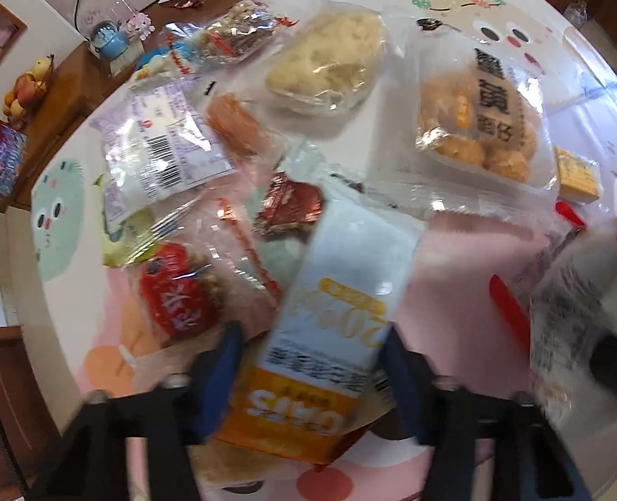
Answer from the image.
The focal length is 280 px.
Distance from camera: which is greater, point (481, 249) or point (305, 349)?
Answer:
point (481, 249)
I'd like to know the distance between point (176, 35) and point (305, 349).
Answer:
212mm
depth check: point (114, 303) vs point (304, 105), which is farther
Answer:
point (114, 303)
